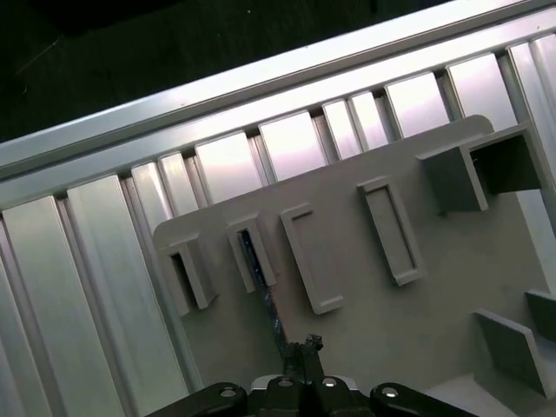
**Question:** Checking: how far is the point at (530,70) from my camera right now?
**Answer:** Around 20.8 centimetres.

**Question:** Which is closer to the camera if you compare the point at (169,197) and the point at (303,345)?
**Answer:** The point at (303,345), by the look of it.

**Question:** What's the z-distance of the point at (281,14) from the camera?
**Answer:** That's 104.2 centimetres.

